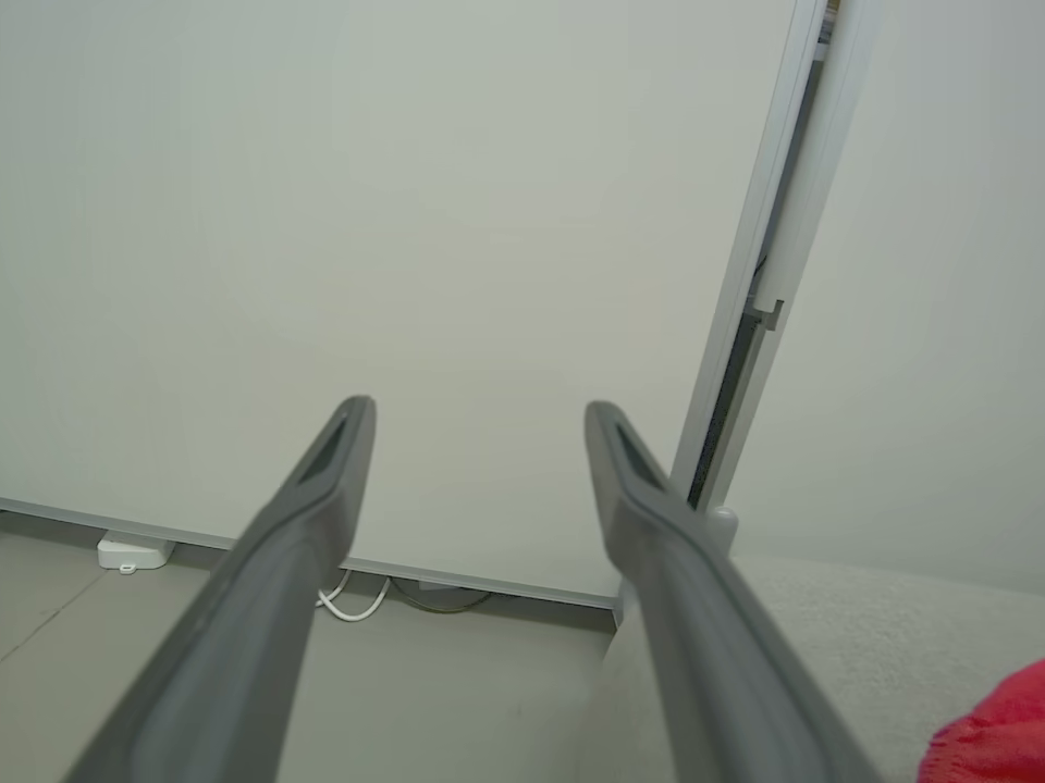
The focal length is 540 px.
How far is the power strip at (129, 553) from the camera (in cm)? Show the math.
Physical size ~ 10.0 cm
Opposite edges: (96, 547), (167, 561)
Apparent size = sqrt((167 - 96)**2 + (561 - 547)**2) = 72 px
Depth = focal length * physical size / apparent size = 540 * 10.0 / 72 = 75.0 cm
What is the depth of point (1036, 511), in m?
0.613
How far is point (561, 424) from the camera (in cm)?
63.6
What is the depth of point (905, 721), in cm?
25.1
